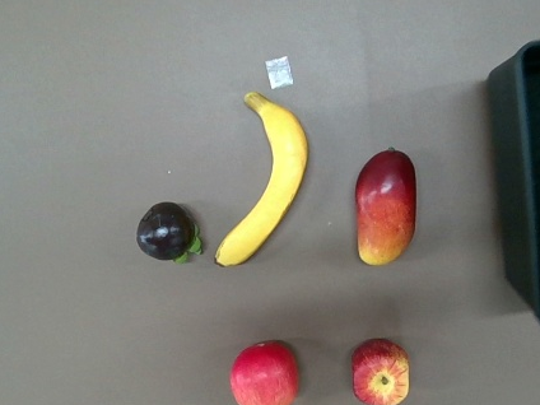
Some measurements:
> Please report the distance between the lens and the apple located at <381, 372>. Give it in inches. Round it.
Looks like 20 inches.
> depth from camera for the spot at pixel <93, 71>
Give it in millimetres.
The spot at pixel <93, 71> sits about 561 millimetres away.
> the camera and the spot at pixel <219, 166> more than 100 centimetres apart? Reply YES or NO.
NO.
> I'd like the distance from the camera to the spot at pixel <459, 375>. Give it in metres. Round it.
0.56 metres.
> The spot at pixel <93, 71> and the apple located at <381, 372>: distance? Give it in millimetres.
It comes to 450 millimetres.
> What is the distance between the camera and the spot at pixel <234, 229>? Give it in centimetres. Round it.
Its depth is about 54 centimetres.
